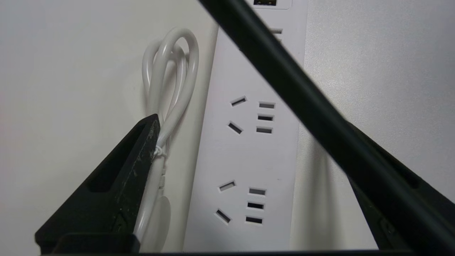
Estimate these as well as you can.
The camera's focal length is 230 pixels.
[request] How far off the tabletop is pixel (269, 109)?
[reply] Around 32 mm.
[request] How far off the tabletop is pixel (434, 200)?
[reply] Around 64 mm.
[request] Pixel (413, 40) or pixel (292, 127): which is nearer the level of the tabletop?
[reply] Pixel (413, 40).
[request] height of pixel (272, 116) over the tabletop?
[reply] Around 32 mm.
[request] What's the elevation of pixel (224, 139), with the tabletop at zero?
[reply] Around 33 mm.
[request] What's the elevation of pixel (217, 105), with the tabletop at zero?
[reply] Around 33 mm.
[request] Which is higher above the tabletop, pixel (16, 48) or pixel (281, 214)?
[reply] Pixel (281, 214).
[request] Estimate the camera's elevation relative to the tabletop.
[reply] Around 147 mm.
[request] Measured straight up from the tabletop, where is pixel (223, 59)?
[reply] Around 32 mm.
